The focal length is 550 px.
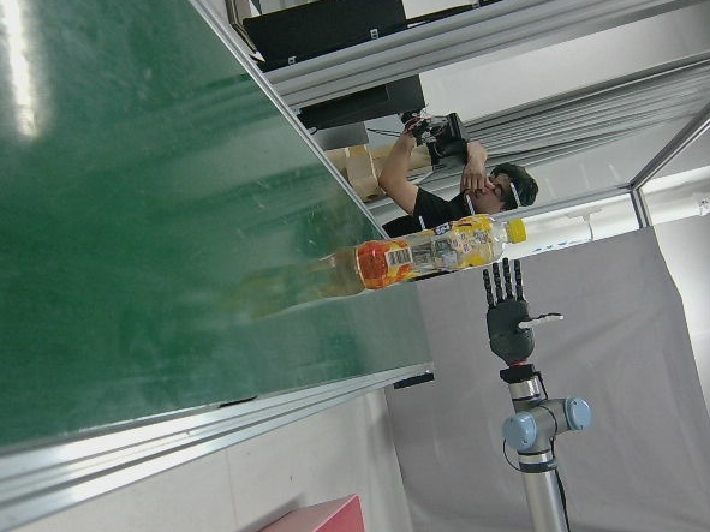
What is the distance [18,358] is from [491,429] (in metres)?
1.679

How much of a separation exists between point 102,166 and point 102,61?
0.047 m

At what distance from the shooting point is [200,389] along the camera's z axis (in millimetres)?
244

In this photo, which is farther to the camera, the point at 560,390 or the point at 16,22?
the point at 560,390

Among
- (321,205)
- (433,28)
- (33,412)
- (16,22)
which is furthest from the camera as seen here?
(433,28)

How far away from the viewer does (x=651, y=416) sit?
159.8 cm

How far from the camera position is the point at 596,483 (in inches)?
63.35

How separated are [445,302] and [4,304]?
5.438 ft

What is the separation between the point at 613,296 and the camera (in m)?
1.664

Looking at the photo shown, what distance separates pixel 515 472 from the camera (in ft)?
5.419

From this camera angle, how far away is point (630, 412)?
1.613 meters

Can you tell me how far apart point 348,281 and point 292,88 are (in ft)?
0.930

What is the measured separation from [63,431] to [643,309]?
68.97 inches

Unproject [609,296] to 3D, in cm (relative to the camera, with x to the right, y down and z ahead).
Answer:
(76.7, 9.0, 166.6)

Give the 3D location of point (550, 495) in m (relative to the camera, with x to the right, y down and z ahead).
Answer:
(0.426, 0.499, 1.207)

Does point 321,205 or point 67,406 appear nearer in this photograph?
point 67,406

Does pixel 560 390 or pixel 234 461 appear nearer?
pixel 234 461

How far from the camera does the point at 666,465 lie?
157.3 cm

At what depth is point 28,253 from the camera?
0.161m

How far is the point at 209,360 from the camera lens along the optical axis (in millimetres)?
258

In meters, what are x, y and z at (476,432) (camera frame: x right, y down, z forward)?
(0.370, 0.509, 1.691)

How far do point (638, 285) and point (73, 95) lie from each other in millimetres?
1738

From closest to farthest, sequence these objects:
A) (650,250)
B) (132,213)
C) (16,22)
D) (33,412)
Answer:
(33,412), (16,22), (132,213), (650,250)
